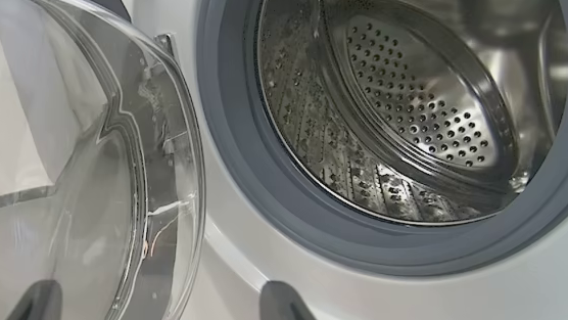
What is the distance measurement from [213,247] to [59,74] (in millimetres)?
289

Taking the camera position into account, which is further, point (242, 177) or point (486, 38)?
point (486, 38)

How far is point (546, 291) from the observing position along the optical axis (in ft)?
1.286

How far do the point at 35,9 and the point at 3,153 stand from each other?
97 mm

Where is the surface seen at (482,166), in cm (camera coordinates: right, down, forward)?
(25.0, 1.1, 75.0)

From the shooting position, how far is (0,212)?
27.0cm

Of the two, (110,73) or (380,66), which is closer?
(110,73)

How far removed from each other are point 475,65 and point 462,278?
1.157ft

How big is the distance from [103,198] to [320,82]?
448 mm

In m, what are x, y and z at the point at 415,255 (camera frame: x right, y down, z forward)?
(0.102, 0.078, 0.443)

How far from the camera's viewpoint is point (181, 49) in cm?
48.6

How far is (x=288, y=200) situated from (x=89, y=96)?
0.765 ft

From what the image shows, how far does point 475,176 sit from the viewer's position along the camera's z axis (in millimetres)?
753

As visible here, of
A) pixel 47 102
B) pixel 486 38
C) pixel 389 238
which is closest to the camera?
pixel 47 102

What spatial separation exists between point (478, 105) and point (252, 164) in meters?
0.353

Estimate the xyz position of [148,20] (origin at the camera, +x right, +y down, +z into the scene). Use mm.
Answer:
(-132, -138, 493)

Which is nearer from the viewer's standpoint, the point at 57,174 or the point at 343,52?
the point at 57,174

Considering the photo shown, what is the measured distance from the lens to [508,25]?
2.136 feet

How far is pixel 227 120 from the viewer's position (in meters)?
0.489

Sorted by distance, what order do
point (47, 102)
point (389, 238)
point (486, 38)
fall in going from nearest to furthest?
point (47, 102) → point (389, 238) → point (486, 38)

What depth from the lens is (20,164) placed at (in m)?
0.286

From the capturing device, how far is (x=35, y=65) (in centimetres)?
29.9

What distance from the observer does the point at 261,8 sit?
19.82 inches
